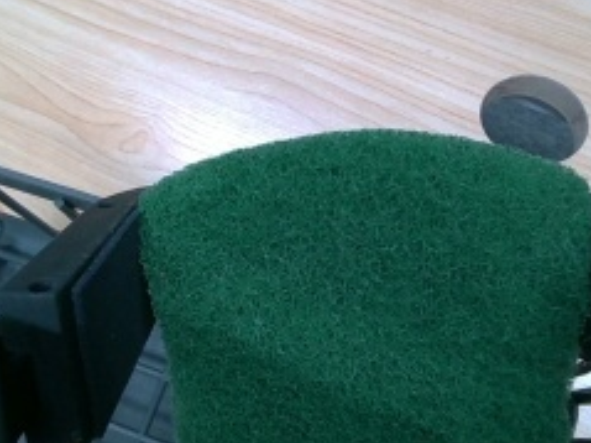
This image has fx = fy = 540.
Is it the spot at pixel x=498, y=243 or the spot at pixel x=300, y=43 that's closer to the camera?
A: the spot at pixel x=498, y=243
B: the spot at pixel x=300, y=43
A
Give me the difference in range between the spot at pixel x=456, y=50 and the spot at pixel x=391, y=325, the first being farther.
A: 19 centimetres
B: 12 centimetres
A
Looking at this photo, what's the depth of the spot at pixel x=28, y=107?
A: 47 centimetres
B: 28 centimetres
B
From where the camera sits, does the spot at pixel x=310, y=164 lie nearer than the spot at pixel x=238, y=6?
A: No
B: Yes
B
